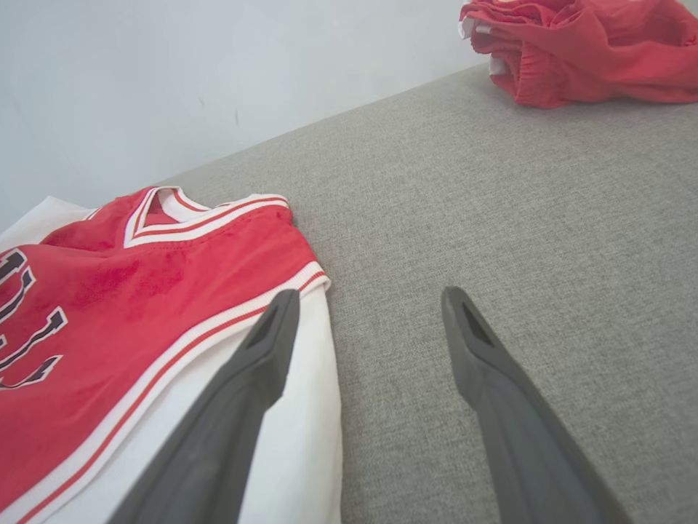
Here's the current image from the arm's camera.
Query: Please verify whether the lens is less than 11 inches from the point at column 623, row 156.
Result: Yes.
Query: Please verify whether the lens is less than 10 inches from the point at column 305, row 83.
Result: No.
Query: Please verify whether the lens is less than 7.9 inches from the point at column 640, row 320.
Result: Yes.
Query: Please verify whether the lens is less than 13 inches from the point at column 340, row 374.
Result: Yes.
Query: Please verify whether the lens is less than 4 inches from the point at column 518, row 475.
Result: Yes.
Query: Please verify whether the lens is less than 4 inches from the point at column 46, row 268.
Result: No.
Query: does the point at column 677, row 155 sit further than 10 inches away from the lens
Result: No.
